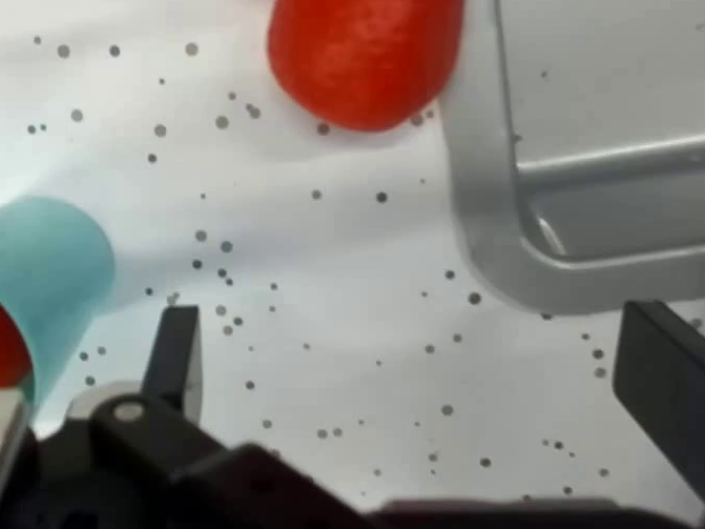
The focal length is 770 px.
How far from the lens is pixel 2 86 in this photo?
19.3 centimetres

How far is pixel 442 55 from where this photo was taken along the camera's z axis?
16.8 cm

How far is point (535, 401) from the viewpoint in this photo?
0.216m

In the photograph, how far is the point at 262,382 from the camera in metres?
0.218

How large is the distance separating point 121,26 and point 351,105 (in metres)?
0.066

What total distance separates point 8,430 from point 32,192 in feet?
0.377

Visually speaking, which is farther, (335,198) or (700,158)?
(700,158)

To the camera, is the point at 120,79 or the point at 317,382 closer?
the point at 120,79

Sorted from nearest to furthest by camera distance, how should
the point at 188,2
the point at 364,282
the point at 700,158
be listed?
the point at 188,2
the point at 364,282
the point at 700,158

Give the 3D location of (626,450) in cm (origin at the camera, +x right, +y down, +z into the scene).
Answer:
(7.4, 5.1, 22.0)

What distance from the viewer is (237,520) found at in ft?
0.277

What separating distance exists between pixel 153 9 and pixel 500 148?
0.092 meters

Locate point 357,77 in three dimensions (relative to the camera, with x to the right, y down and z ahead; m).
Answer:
(0.001, -0.039, 0.162)

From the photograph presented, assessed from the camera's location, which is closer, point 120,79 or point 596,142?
point 120,79

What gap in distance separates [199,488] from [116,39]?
137 mm

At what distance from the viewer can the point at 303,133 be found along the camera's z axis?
0.641 feet

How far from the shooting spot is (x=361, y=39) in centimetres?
15.7

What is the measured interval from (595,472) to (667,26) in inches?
5.33

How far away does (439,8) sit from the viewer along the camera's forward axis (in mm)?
160

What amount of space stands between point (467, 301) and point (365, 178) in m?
0.043

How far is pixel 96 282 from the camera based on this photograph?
0.193m

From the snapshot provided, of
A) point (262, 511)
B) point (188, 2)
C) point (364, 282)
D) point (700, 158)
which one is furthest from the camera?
point (700, 158)

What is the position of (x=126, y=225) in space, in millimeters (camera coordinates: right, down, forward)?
(-61, -11, 204)
